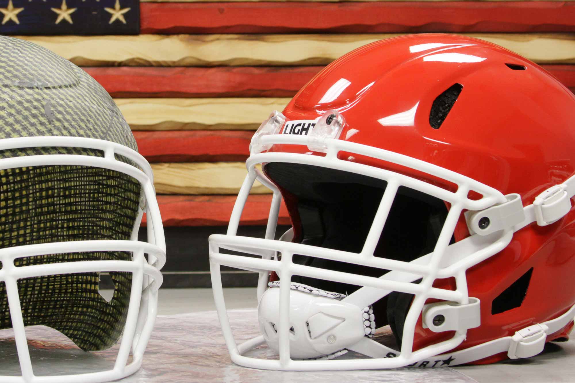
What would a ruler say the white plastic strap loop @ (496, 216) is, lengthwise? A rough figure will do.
Roughly 4 centimetres at its longest.
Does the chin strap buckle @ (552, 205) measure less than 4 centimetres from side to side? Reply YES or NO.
YES.
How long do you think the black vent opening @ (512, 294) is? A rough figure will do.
Probably 5 centimetres.
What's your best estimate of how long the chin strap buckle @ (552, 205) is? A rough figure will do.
4 centimetres.
